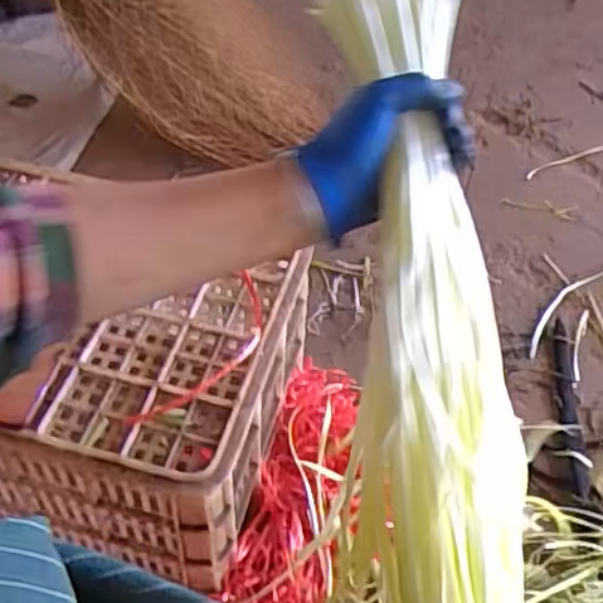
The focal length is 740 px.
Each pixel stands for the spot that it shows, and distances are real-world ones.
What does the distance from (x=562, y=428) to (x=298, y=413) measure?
33.9cm

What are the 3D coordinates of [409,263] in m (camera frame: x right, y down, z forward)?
(0.063, -0.022, 0.435)

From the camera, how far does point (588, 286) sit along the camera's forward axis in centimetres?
110.9

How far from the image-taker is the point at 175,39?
1.16m

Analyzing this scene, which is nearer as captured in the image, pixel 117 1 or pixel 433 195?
pixel 433 195

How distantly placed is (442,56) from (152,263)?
0.27 m

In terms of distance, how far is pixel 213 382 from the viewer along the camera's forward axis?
0.65 metres

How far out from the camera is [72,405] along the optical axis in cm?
62.7

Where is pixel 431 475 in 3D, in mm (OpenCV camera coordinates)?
(73, 97, 414)

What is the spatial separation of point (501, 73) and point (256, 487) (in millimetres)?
993

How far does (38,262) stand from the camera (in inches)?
15.51

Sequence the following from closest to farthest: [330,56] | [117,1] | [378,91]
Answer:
[378,91], [117,1], [330,56]

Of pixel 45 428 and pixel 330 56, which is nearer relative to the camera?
pixel 45 428

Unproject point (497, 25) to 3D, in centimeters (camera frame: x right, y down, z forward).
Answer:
(39.4, -55.3, 149.8)

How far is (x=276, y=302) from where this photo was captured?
70.3 centimetres

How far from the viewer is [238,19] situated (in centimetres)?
123.4

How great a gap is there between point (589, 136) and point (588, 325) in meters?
0.44

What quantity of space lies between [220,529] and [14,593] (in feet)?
1.30

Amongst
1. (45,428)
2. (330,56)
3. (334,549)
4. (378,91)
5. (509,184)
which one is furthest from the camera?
(330,56)

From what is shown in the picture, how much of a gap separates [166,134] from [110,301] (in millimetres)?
803

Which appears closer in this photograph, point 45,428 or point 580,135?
point 45,428

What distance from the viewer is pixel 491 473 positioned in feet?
1.34

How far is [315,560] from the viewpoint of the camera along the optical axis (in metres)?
0.77
